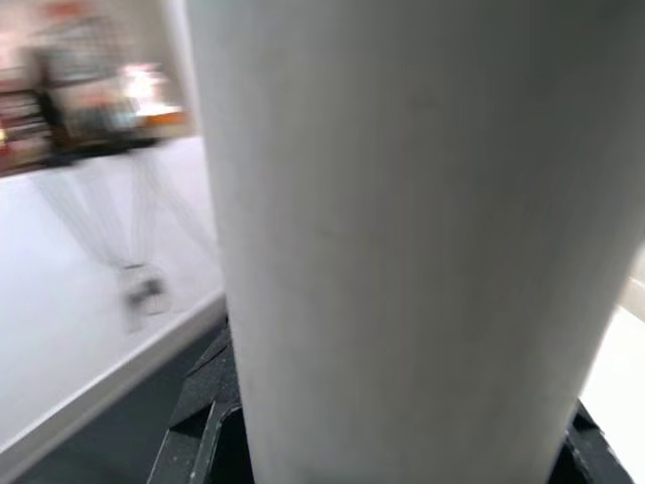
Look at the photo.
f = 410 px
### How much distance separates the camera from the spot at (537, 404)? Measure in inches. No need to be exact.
Somewhere near 2 inches.

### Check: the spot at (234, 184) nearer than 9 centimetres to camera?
yes

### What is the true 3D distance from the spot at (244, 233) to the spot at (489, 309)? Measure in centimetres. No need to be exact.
About 3 centimetres apart.

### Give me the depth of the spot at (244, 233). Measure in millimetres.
Depth: 54 millimetres.

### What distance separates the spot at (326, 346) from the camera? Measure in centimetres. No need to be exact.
Depth: 5 centimetres.

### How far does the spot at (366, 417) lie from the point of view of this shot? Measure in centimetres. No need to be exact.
Its depth is about 6 centimetres.

